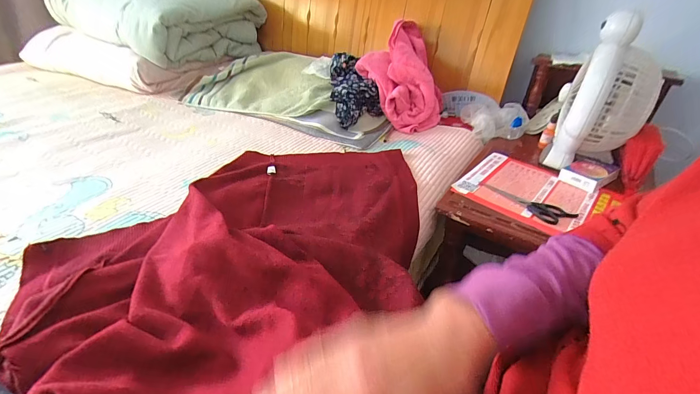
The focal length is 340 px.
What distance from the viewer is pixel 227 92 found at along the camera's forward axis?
1.02m

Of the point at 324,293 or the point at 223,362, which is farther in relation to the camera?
the point at 324,293

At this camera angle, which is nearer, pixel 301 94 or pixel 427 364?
pixel 427 364

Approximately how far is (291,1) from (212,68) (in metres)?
0.44

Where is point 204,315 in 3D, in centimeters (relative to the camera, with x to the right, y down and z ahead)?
(-16.2, 13.2, 37.5)

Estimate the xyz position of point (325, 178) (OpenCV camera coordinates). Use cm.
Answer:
(-4.9, -3.6, 66.7)

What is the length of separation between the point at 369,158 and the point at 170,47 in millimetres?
743

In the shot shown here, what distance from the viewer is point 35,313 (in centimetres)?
34.2

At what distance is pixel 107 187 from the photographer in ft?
2.10

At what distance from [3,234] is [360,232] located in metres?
0.56

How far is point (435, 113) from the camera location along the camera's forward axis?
915mm

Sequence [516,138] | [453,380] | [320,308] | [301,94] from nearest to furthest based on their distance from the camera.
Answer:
[453,380] → [320,308] → [516,138] → [301,94]

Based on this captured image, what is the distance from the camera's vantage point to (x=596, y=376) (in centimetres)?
18.8

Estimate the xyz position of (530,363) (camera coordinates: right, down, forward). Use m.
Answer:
(0.142, 0.132, 0.265)

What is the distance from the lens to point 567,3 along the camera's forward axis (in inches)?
32.91

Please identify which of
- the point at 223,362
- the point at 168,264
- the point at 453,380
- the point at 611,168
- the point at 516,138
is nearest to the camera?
the point at 453,380

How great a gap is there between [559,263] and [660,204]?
0.08 metres

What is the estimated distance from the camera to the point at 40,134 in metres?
0.81

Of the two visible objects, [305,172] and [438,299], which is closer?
[438,299]

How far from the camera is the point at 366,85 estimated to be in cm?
91.4

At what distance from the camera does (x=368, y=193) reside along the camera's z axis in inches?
24.47

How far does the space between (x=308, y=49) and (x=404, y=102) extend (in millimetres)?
783

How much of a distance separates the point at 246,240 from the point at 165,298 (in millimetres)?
110
